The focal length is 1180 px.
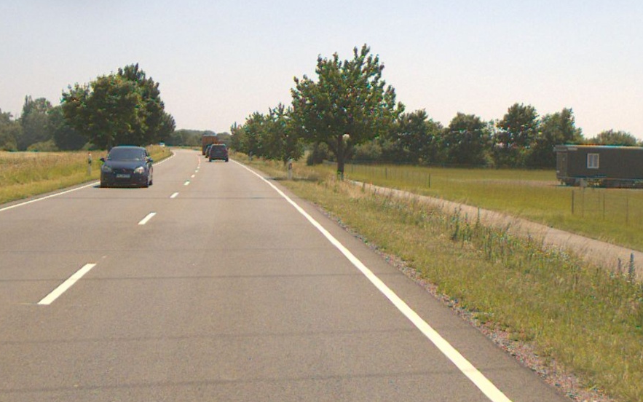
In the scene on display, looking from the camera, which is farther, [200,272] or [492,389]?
[200,272]

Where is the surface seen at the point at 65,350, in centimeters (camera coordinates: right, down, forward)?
(-192, 106, 879)

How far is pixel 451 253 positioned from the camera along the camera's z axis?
18096 mm

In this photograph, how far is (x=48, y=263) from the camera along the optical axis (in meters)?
15.4

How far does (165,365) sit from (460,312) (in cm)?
388

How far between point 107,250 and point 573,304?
7482 millimetres

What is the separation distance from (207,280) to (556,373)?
5.98 meters

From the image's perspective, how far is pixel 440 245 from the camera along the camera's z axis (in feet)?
63.7

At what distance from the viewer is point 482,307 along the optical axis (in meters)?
11.8

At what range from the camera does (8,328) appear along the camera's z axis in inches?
386

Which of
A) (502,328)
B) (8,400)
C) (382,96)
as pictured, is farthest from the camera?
(382,96)

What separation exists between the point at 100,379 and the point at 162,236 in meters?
12.2

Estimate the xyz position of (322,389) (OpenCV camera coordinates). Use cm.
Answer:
(1, 115, 763)

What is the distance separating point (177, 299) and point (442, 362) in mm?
4030

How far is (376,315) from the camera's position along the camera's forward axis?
10.9 meters

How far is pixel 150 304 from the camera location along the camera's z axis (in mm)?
11442

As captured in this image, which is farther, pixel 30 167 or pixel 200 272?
pixel 30 167

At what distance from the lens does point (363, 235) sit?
20.6 metres

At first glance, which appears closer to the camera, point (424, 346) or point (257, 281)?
point (424, 346)

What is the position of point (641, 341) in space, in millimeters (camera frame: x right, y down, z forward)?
(2706, 1134, 10135)

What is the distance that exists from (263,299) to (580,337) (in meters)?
3.34

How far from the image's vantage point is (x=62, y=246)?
1793cm

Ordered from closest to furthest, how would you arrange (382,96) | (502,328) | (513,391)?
(513,391) < (502,328) < (382,96)
